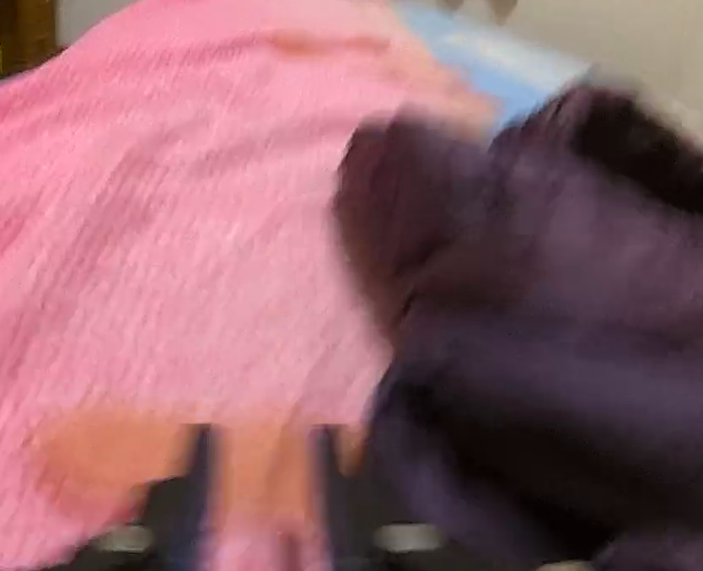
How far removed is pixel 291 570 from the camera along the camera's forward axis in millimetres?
124

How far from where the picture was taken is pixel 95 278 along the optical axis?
0.17 m

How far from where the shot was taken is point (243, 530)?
0.13m

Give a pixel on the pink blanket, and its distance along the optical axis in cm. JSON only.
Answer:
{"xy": [24, 259], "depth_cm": 16.9}

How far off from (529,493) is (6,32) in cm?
195.0

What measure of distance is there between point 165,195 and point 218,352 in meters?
0.09

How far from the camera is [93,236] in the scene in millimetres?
189

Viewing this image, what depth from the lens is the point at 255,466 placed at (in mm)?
144

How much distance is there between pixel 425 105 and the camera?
0.42 meters

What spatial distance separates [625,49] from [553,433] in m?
2.26

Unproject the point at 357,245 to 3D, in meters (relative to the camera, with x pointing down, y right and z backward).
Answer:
(-0.017, 0.003, -0.226)

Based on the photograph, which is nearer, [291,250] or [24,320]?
[24,320]

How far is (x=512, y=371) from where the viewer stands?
0.448 feet

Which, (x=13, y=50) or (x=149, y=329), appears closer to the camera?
(x=149, y=329)

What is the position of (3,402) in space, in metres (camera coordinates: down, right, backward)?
(0.035, -0.103, -0.127)

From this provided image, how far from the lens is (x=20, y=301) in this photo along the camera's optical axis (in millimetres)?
155

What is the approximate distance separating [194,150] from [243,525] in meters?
0.20

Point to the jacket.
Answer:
(614,343)

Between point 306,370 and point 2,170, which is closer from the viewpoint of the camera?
point 306,370
